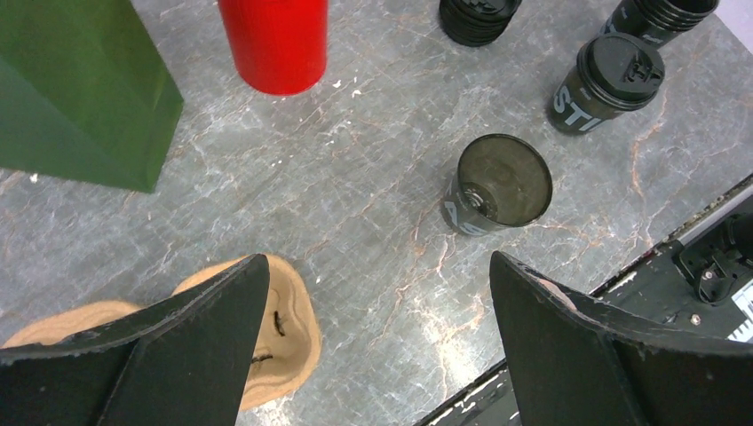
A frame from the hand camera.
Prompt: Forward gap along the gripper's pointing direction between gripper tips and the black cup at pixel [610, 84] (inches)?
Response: 10.1 inches

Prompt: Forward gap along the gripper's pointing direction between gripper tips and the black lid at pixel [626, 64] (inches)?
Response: 11.2 inches

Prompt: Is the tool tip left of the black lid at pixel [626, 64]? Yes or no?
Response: Yes

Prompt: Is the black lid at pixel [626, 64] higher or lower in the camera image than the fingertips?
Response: Higher

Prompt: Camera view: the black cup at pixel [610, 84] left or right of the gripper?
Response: Right

